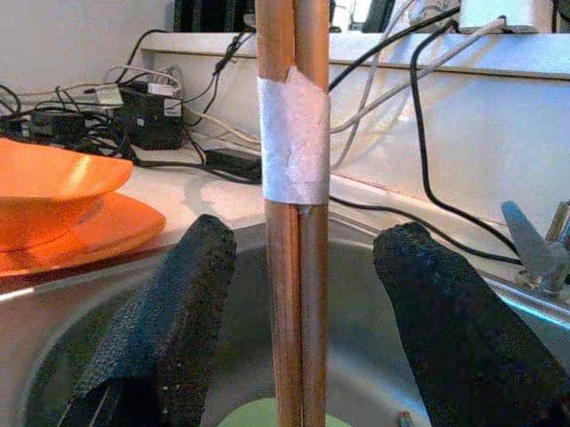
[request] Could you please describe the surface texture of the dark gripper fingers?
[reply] The dark fingers have a rough, grainy-looking surface.
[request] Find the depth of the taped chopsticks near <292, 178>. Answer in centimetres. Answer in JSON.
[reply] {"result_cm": 8.3}
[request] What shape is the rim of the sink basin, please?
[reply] Curved and rounded
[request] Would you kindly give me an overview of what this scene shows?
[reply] Two brown sticks joined with white tape stand upright in the middle of the view, in front of a grey metal sink, with a dark gripper finger on either side. Orange dishes sit on the left beside the sink. Behind it, many cables and some black boxes lie on a pale counter and against the wall.
